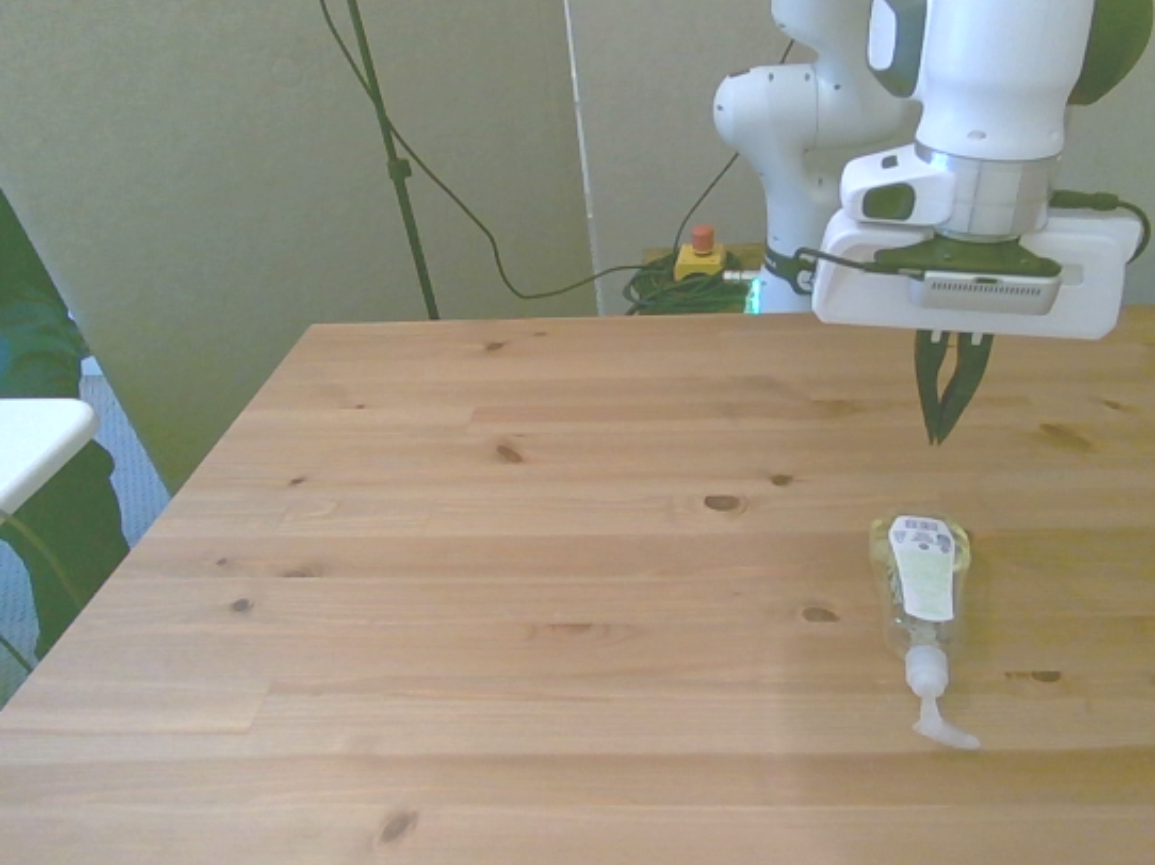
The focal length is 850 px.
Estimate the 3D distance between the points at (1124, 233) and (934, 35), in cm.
17.7
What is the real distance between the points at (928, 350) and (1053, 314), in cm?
8.3
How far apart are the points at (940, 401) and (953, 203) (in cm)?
16.0
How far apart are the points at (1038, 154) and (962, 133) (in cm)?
4.5
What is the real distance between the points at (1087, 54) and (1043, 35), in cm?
11.2
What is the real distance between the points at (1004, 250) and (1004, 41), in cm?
12.8
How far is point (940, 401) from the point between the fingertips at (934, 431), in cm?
3.5
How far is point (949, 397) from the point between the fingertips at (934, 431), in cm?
3.9
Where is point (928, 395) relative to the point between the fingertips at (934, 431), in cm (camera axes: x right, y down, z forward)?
-1.3, -2.8, -2.7
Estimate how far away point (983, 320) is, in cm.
56.4
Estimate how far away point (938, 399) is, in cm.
60.7
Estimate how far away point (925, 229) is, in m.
0.534
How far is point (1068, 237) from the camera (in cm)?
52.8
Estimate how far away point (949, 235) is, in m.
0.532
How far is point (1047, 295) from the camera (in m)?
0.548
